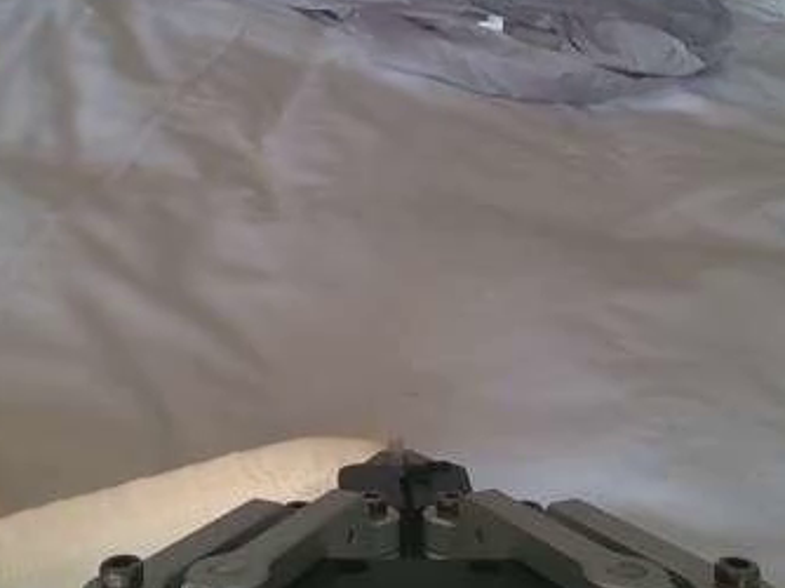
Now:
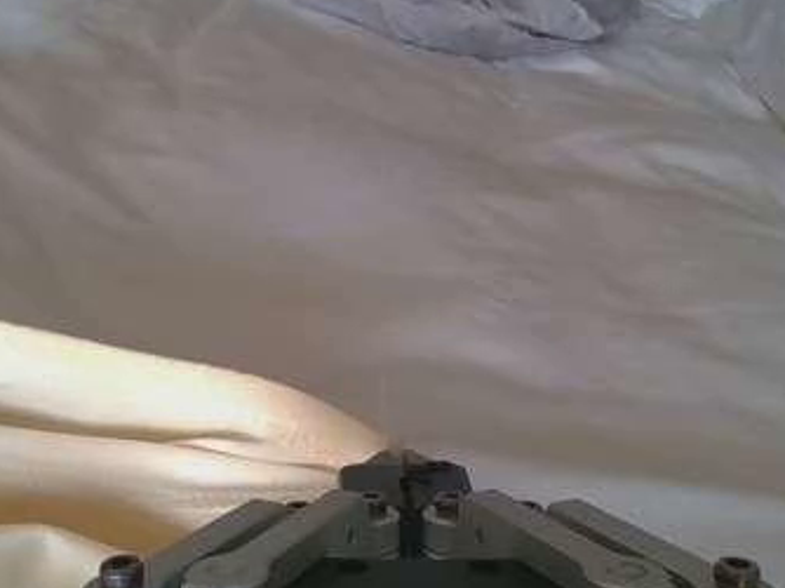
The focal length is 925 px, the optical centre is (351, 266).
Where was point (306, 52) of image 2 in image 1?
[398, 127]
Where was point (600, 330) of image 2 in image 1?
[767, 454]
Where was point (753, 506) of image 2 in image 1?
out of view
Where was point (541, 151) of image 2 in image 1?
[662, 222]
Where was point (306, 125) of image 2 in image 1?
[413, 223]
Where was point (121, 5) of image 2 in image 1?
[204, 96]
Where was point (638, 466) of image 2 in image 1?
out of view
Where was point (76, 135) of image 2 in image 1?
[181, 265]
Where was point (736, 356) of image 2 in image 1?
out of view
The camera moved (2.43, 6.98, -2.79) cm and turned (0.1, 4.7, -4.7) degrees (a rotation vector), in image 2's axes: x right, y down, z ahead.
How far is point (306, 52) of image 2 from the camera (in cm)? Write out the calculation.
Match in image 1: (398, 127)
Lens distortion: small
Corrected for the turn = (398, 127) rotated by (-0.1, -4.7, 4.7) degrees = (333, 130)
Shift in y = 130 - 52 = 78 px
Pixels from centre = 130 - 266 = -136 px
Depth = (focal length * move down - pixels from centre * move ahead) / shift = (925 * 6.98 - (-136) * (-2.79)) / 78 = (6456.5 - 379.44) / 78 = 6077.06 / 78 = 77.9 cm
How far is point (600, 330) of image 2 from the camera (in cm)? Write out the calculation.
Match in image 1: (767, 454)
Lens distortion: small
Corrected for the turn = (767, 454) rotated by (-0.1, -4.7, 4.7) degrees = (663, 479)
Shift in y = 479 - 330 = 149 px
Pixels from centre = 479 - 266 = 213 px
Depth = (focal length * move down - pixels from centre * move ahead) / shift = (925 * 6.98 - 213 * (-2.79)) / 149 = (6456.5 - (-594.27)) / 149 = 7050.77 / 149 = 47.3 cm
